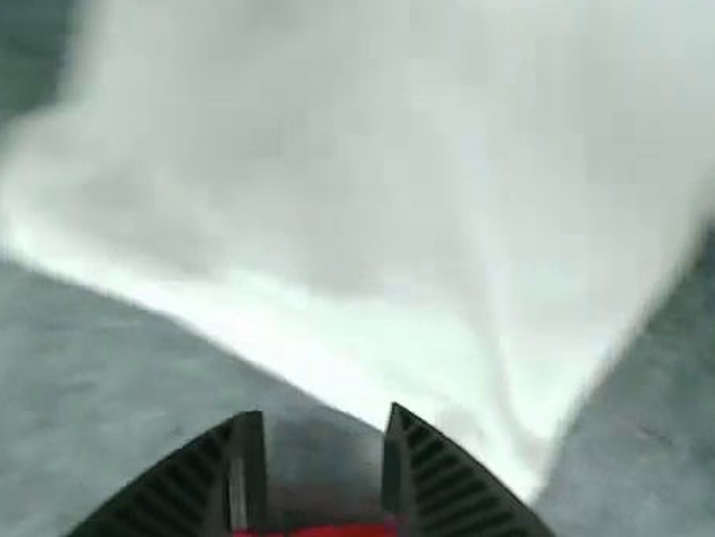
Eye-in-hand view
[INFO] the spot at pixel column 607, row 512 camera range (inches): 8
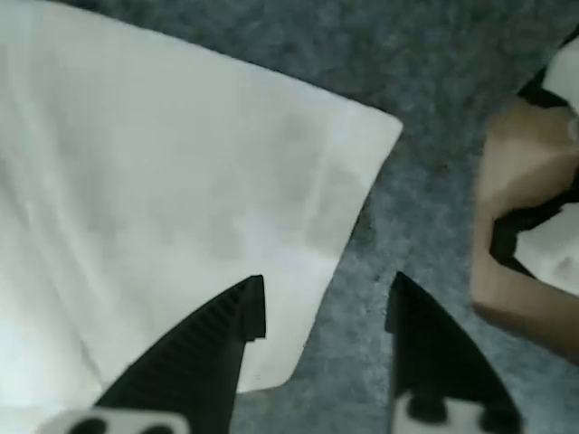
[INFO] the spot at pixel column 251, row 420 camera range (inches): 7
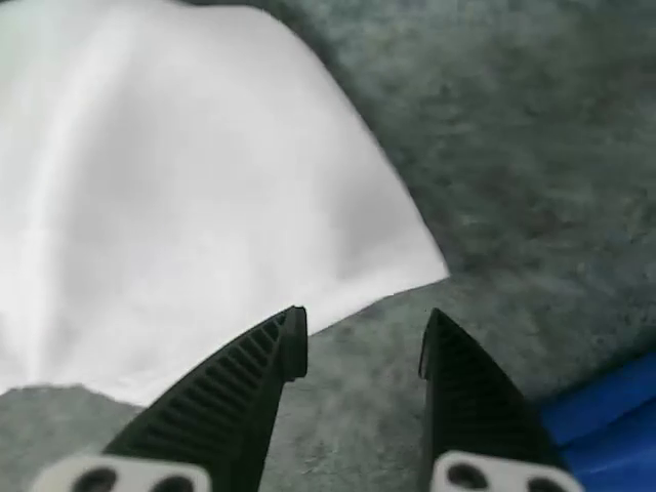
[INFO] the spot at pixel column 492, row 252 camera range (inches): 6
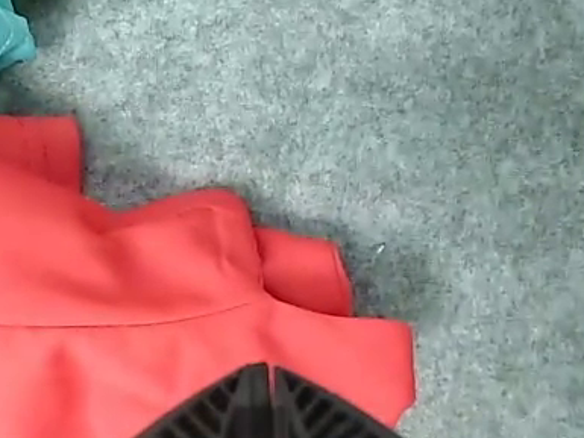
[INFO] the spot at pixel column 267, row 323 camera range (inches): 7
